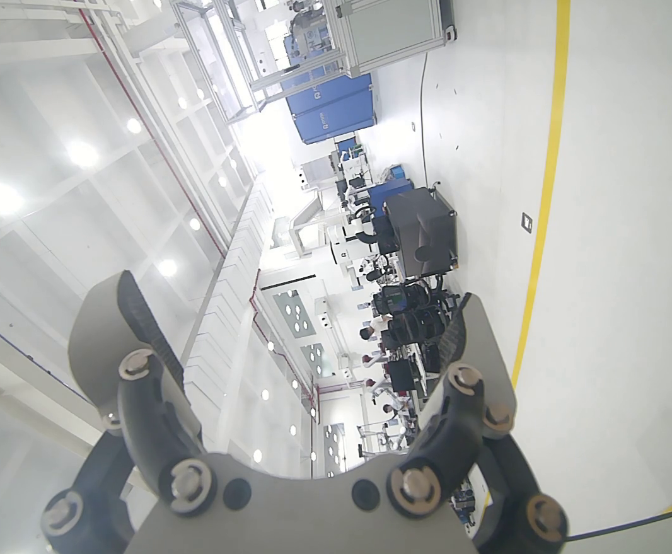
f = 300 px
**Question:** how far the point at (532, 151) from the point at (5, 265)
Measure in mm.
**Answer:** Looks like 4605 millimetres.

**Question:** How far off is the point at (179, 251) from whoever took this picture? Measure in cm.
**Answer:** 546.3 centimetres, roughly.

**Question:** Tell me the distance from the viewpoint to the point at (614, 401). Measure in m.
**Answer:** 1.348 metres.

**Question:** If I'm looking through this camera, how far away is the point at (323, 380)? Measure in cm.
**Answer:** That's 807.2 centimetres.

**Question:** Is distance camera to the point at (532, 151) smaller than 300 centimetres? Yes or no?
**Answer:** yes

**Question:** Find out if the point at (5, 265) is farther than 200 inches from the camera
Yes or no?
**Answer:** no

